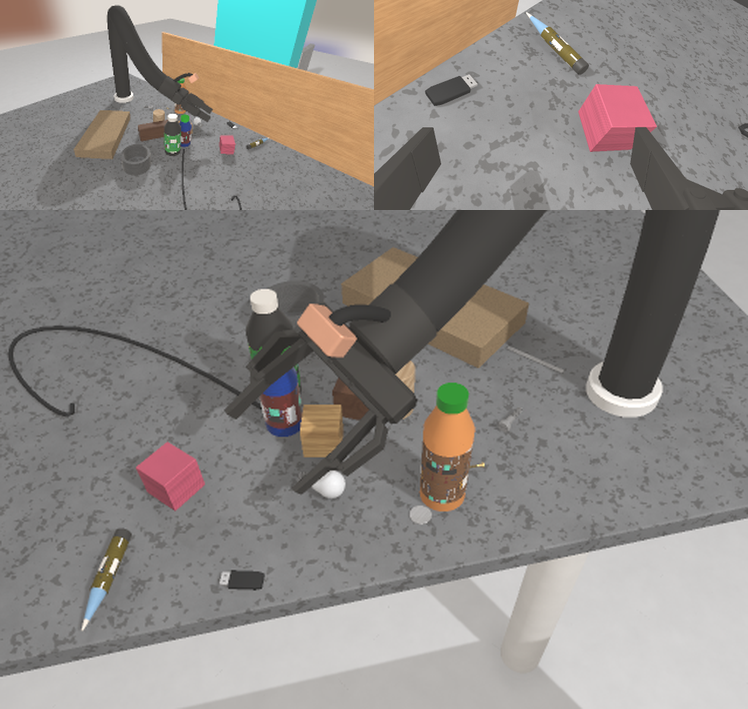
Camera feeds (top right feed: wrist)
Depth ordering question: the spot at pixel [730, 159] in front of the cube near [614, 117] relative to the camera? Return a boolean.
False
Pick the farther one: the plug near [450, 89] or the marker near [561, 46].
The marker is the more distant one.
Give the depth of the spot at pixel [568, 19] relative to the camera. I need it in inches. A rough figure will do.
Somewhere near 14 in.
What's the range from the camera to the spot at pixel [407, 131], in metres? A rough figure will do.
The camera is 0.20 m from the spot at pixel [407, 131].
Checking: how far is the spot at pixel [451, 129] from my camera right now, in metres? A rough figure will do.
That's 0.21 m.
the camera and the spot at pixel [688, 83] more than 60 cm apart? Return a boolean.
False
